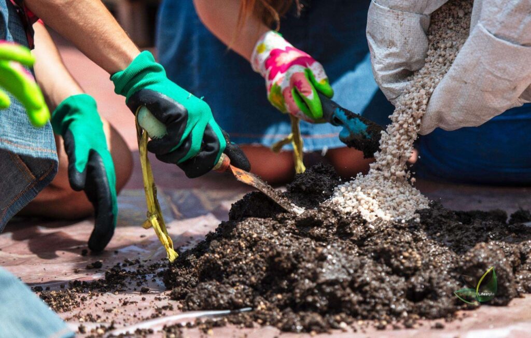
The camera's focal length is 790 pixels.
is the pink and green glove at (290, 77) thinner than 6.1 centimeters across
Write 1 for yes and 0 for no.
0

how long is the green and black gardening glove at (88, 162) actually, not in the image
23.3 centimeters

